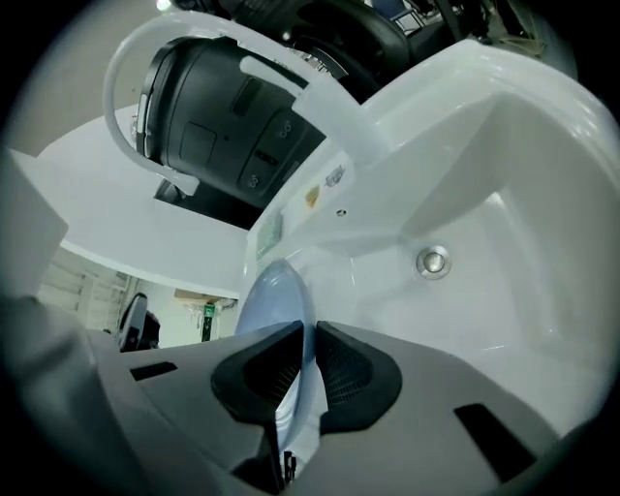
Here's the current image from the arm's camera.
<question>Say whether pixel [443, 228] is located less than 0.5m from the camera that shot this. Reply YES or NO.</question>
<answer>YES</answer>
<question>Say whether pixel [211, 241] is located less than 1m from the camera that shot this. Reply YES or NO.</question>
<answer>YES</answer>
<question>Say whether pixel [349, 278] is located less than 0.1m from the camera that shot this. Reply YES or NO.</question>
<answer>NO</answer>
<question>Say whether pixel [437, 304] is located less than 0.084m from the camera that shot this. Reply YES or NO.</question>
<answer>NO</answer>
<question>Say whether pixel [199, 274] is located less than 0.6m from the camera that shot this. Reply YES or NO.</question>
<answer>YES</answer>
